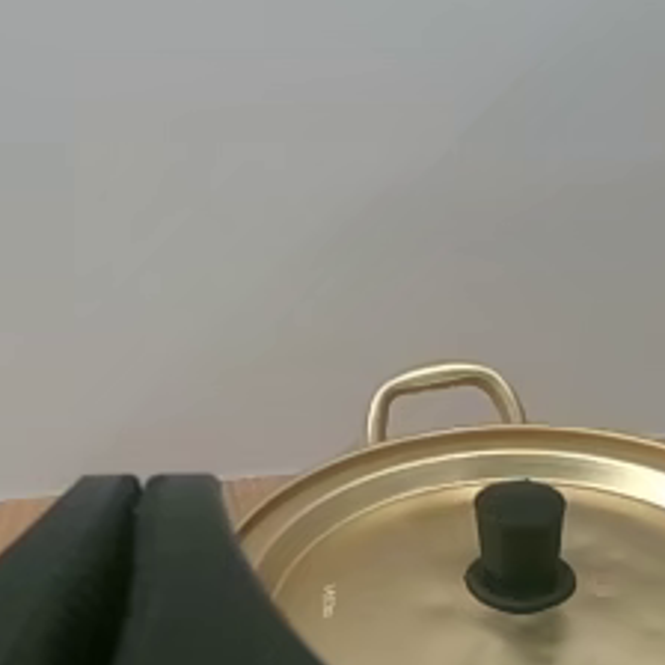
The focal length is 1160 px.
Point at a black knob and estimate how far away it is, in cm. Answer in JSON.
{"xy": [518, 574], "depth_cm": 28.8}
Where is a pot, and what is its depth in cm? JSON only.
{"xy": [592, 613], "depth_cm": 28.5}
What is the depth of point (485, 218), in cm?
48.1
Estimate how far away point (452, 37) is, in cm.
45.4
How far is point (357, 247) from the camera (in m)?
0.484
